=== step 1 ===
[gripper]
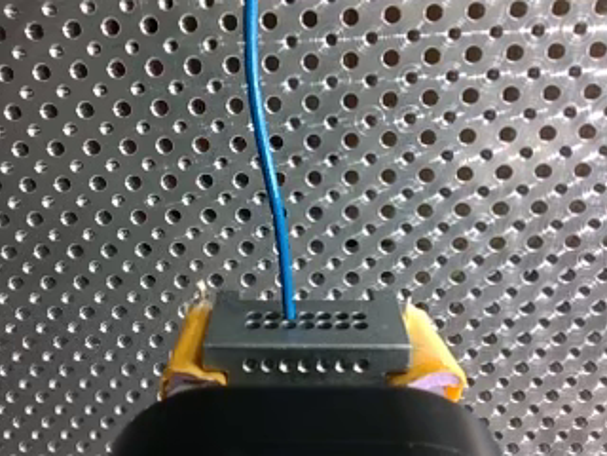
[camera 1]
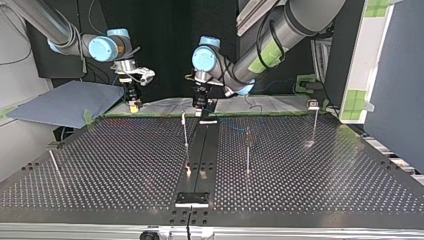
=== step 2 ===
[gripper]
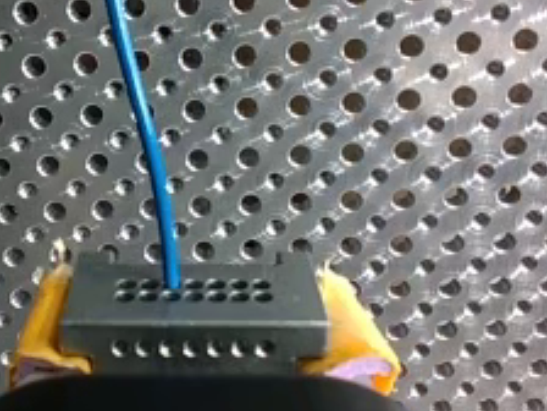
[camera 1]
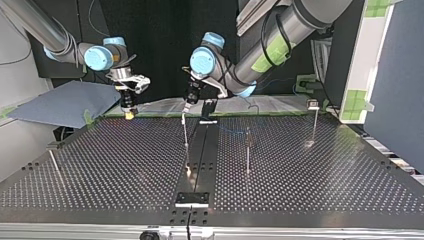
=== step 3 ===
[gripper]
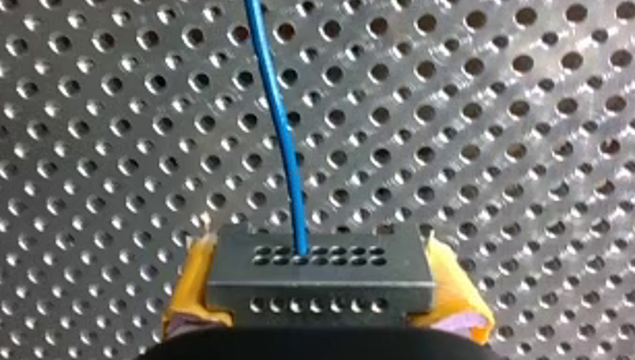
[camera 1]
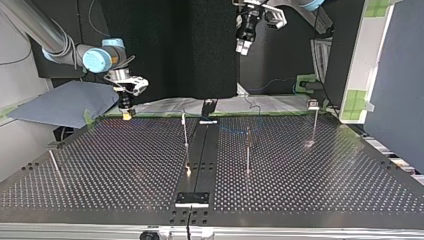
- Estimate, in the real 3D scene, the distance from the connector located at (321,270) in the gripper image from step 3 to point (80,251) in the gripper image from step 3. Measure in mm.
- 238 millimetres
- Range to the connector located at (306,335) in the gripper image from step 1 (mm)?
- 111 millimetres
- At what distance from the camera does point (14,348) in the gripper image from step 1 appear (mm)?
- 357 millimetres
